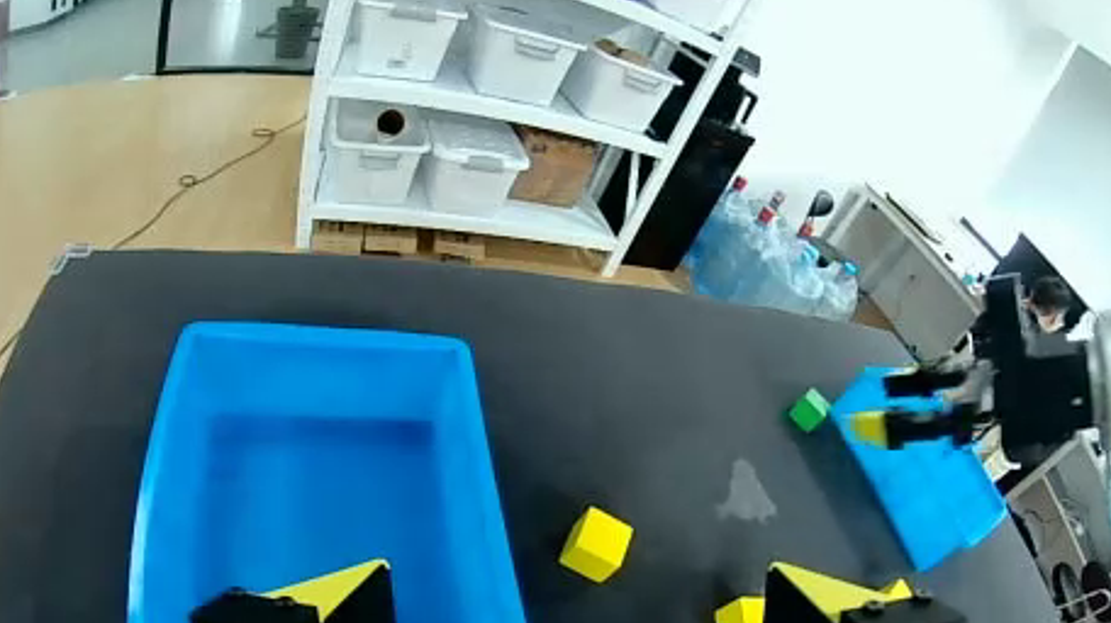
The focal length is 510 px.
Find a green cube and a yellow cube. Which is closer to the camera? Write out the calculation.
Green cube: at (810, 410), depth ~ 48.8 cm
Yellow cube: at (593, 553), depth ~ 28.4 cm
Comparison: 28.4 < 48.8
Closer to the camera: yellow cube
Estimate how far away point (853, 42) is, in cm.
184.4
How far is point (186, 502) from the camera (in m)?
0.20
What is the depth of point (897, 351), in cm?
78.9
